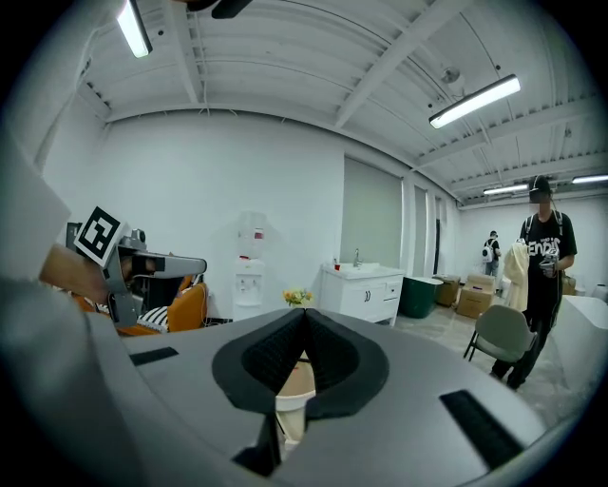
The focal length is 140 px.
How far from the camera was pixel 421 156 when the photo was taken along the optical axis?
85.79 inches

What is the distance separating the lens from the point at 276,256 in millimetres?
1670

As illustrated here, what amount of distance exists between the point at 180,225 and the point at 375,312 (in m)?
2.499

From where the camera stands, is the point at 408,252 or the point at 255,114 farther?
the point at 408,252

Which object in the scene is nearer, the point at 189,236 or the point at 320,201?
the point at 189,236

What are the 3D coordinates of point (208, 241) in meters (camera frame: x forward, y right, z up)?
(1.445, -1.088, -0.041)

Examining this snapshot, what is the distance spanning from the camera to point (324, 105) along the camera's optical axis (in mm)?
1561

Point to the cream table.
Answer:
[295, 387]

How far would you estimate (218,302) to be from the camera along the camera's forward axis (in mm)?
1451

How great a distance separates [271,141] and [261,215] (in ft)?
3.501

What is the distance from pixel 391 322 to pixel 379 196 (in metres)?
2.034

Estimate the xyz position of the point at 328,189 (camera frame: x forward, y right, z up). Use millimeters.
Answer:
(1892, 301, 643)

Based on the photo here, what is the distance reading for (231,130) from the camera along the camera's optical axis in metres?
1.518

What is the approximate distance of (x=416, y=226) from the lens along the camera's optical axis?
2.711 metres

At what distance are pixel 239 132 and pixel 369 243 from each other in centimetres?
247.2

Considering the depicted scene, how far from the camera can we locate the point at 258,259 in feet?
4.733

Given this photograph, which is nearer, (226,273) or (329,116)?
(226,273)

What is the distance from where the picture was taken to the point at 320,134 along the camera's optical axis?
188.5cm
